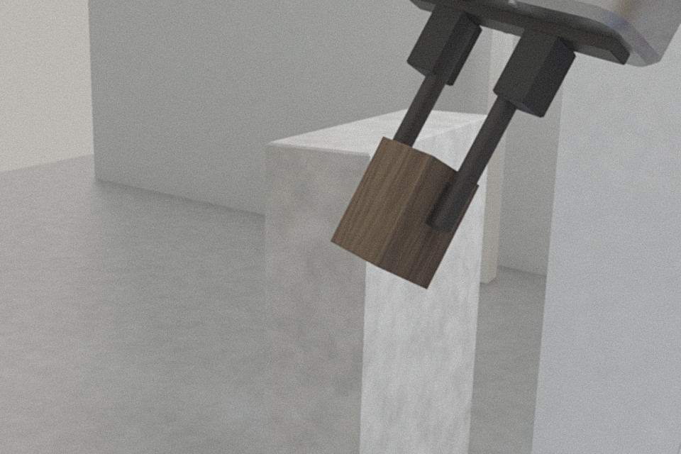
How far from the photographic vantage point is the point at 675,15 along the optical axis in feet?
1.300

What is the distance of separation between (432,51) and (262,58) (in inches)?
164.59

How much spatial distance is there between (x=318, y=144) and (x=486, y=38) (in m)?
2.484

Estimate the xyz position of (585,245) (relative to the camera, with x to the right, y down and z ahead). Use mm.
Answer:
(526, 39, 1964)

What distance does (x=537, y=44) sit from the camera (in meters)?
0.414

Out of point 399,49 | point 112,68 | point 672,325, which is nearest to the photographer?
point 672,325

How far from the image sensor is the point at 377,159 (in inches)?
17.33

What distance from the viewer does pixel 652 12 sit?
0.384 meters

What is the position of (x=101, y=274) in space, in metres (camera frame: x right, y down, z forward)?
(-0.956, 0.191, 3.651)

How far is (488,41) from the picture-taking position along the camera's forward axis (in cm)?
378.2

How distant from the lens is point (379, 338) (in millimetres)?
1530

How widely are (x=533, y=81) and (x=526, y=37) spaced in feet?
0.078

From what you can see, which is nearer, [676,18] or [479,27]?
[676,18]

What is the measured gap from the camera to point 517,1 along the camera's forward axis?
1.354 ft

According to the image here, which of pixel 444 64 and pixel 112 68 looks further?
pixel 112 68

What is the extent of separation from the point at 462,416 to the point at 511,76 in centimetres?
168.9

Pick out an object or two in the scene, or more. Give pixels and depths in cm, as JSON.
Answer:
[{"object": "block", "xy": [399, 213], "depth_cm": 42.1}]

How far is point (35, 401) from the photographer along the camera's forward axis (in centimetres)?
251.9
